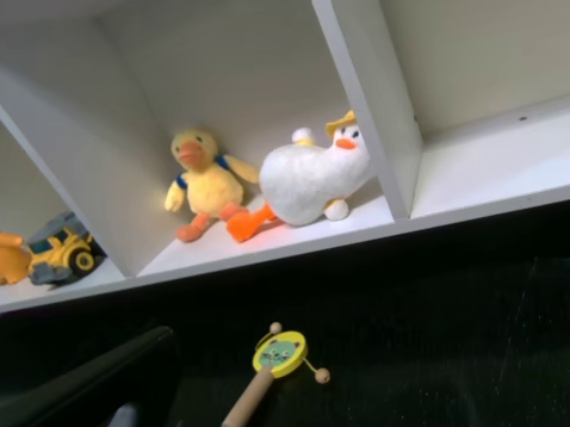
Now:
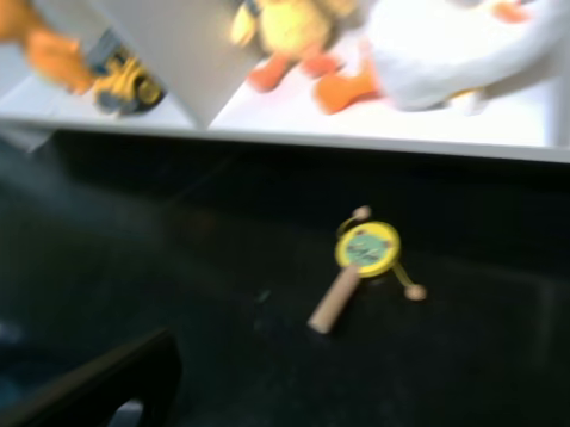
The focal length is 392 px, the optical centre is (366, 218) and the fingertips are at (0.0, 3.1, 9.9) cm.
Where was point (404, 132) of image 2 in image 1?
[296, 239]
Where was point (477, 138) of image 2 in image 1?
[348, 229]
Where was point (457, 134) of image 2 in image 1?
[333, 231]
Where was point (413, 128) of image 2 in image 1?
[302, 235]
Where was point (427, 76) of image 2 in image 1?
[303, 191]
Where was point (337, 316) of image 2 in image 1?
[251, 415]
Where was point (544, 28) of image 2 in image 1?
[368, 148]
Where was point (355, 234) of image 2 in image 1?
[270, 343]
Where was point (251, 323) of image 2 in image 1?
out of view
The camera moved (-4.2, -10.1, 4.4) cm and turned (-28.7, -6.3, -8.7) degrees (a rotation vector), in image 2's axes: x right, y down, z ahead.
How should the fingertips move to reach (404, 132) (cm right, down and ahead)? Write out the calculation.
Same point in image 1: (296, 239)
Lens distortion: small
Without the rotation = (296, 239) rotated by (28.7, 6.3, 8.7) degrees = (349, 23)
Parallax in y = 23 - 132 = -109 px
Pixels from centre = 23 - 218 = -195 px
Depth = (focal length * move down - pixels from centre * move ahead) / parallax = (392 * (-10.1) - (-195) * 4.4) / (-109) = (-3959.2 - (-858)) / (-109) = -3101.2 / (-109) = 28.5 cm
Right of the camera = (x - centre x) * depth / focal length = (404 - 366) * 28.5 / 392 = 2.8 cm
Down from the camera = (y - centre y) * depth / focal length = (132 - 218) * 28.5 / 392 = -6.3 cm
Offset = (right, down, depth) - fingertips = (2.8, -6.3, 28.5) - (0.0, 3.1, 9.9) = (2.8, -9.4, 18.6) cm
Between the fingers? no
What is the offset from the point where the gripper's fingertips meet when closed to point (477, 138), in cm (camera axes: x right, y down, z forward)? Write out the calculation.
Same point in image 1: (348, 229)
Lens distortion: small
Without the rotation = (348, 229) rotated by (28.7, 6.3, 8.7) degrees = (407, 18)
Parallax in y = 18 - 138 = -120 px
Pixels from centre = 18 - 218 = -200 px
Depth = (focal length * move down - pixels from centre * move ahead) / parallax = (392 * (-10.1) - (-200) * 4.4) / (-120) = (-3959.2 - (-880)) / (-120) = -3079.2 / (-120) = 25.7 cm
Right of the camera = (x - centre x) * depth / focal length = (477 - 366) * 25.7 / 392 = 7.3 cm
Down from the camera = (y - centre y) * depth / focal length = (138 - 218) * 25.7 / 392 = -5.2 cm
Offset = (right, down, depth) - fingertips = (7.3, -5.2, 25.7) - (0.0, 3.1, 9.9) = (7.3, -8.3, 15.8) cm
Between the fingers? no
